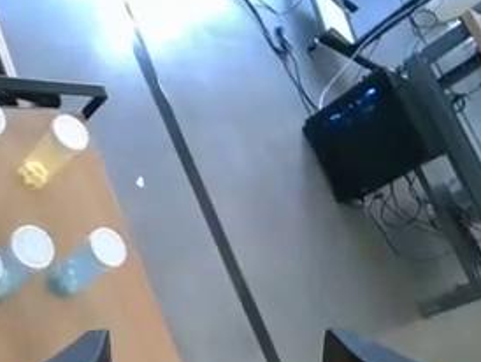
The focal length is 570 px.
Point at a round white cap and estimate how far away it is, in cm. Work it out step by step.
Pixel: (30, 243)
Edges: (16, 229), (49, 263)
Size in pixels = √((49 - 16)² + (263 - 229)²) = 47 px
Real size ≈ 2.6 cm
Distance from the camera = focal length × real size / size in pixels = 570 × 2.6 / 47 = 31.5 cm
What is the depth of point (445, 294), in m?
2.973
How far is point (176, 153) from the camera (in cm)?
215.4
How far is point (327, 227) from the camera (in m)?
2.608
